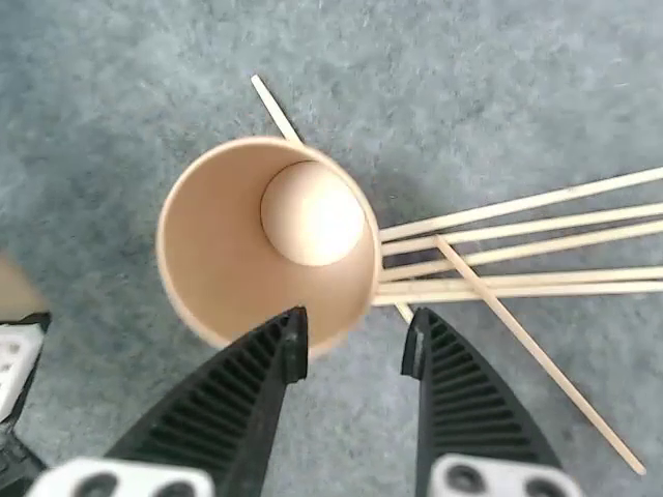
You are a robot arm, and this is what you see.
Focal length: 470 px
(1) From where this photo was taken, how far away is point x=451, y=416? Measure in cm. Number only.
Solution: 9.1
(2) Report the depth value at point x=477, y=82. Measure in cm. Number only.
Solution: 23.8
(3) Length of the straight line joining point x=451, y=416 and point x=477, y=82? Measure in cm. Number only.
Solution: 19.4
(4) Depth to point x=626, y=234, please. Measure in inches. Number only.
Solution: 9.9
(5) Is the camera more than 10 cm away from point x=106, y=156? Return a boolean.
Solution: True
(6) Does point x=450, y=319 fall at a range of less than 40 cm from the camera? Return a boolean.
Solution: True
